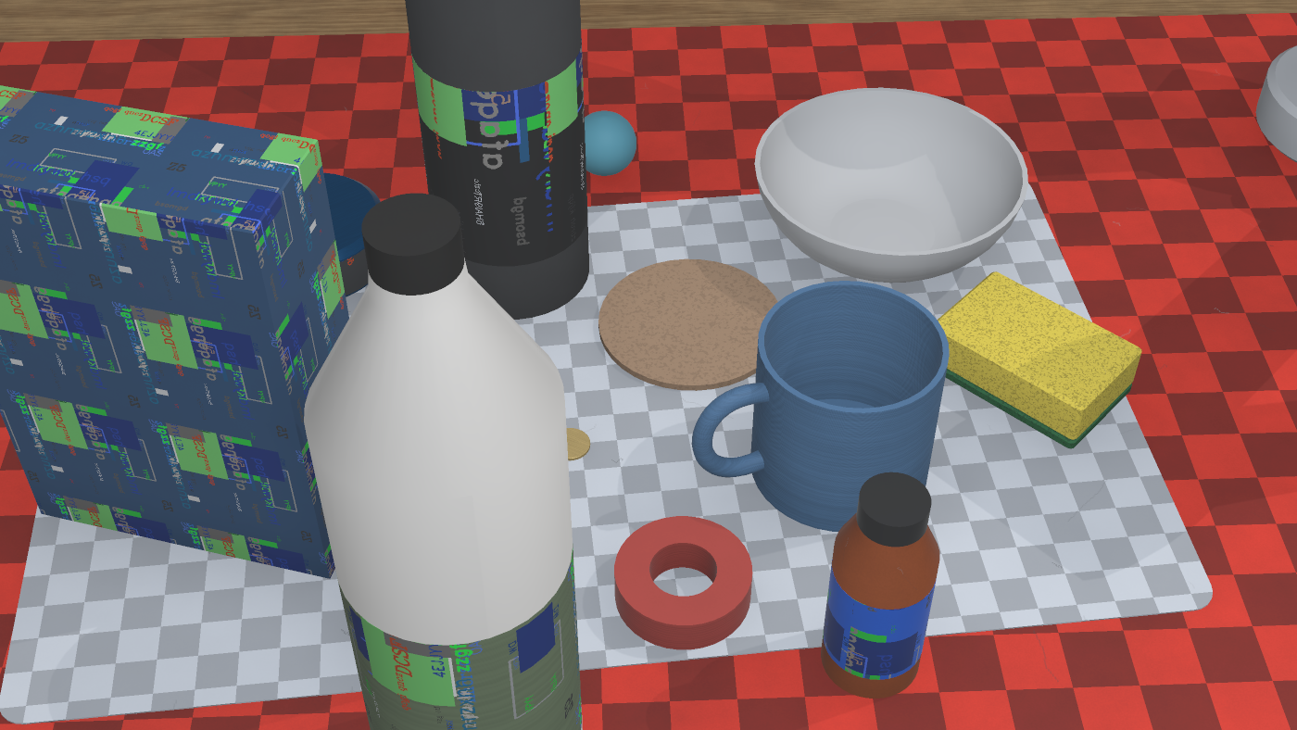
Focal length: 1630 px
From where the camera stands, is the box at x=166, y=323 or the point at x=585, y=444 closer?
box at x=166, y=323
Distance of the mug at x=841, y=368 from the lens? Measure in cm. Digits only.
85.5
How far is the point at x=577, y=84 away from the mug at x=841, y=368? Measure in cm. Digits only.
20.2
How far is the ball at x=608, y=143 from where the picture was taken? Measure in cm. Digits only.
98.8
Are the camera and the point at x=358, y=253 separated by more than 70 centimeters? Reply YES or NO.
YES
What's the distance from my viewpoint to the point at x=1128, y=223? Measure in cm. Digits only.
98.3
